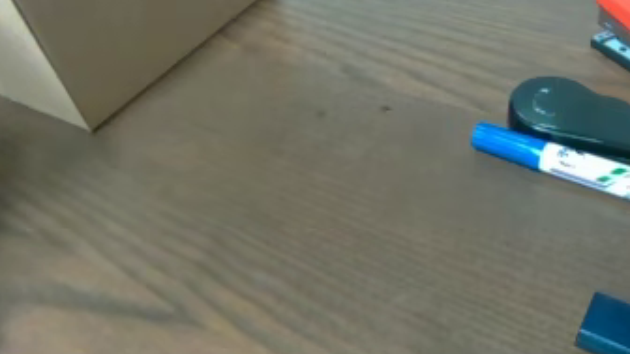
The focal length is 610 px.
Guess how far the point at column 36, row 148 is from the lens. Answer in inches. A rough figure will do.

16

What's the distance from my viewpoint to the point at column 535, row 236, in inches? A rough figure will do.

11

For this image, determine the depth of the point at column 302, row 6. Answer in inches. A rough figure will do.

18

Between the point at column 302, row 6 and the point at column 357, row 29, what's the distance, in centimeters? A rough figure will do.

6

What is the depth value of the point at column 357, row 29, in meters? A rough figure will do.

0.43

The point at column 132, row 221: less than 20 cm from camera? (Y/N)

N

